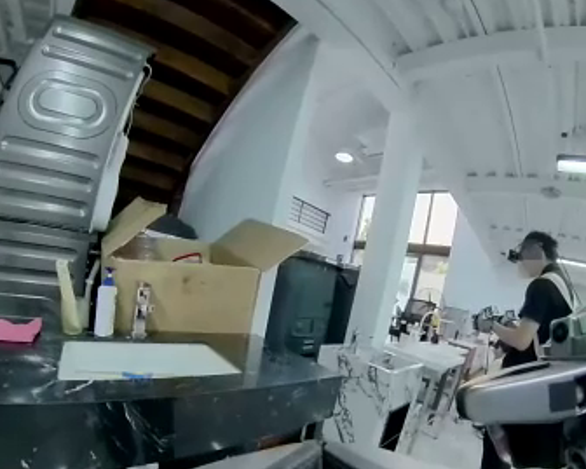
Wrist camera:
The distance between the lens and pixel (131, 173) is 7.7 feet.
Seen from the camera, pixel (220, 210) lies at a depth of 6.4 feet.
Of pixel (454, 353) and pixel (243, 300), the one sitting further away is pixel (454, 353).
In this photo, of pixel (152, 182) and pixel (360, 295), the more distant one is pixel (152, 182).
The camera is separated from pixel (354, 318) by 5.9 feet.
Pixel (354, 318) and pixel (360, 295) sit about 0.6 feet from each other.
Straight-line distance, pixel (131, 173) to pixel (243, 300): 6.7 feet.
